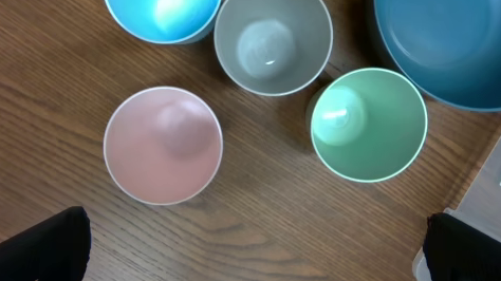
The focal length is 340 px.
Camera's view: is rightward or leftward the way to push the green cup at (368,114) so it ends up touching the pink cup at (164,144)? leftward
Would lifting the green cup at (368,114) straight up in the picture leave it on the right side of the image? yes
